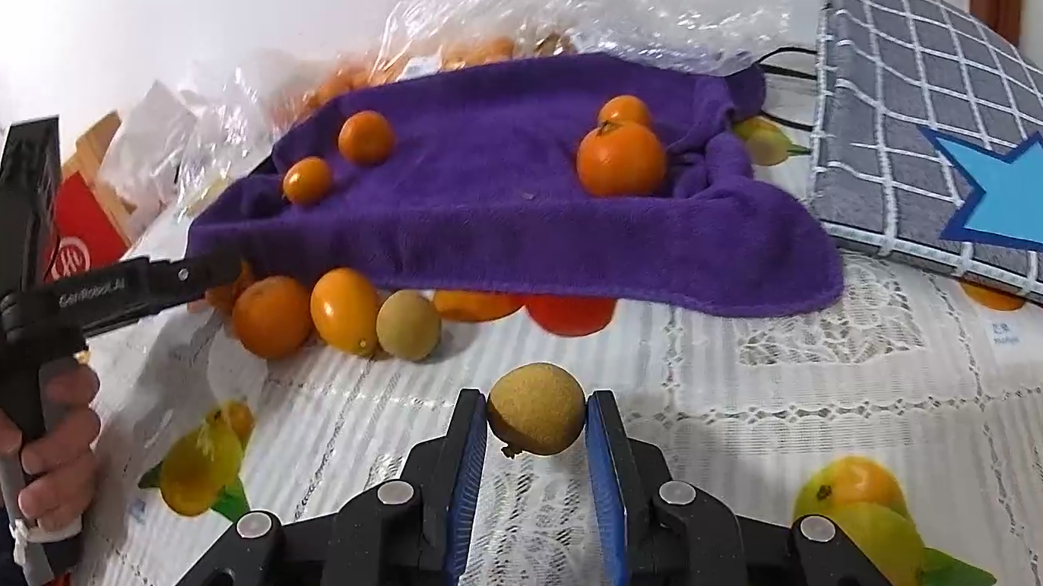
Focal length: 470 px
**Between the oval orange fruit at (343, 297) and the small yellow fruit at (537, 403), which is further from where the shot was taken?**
The oval orange fruit.

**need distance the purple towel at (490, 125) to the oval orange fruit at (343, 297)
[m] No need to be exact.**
0.19m.

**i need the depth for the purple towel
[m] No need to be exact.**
0.33m.

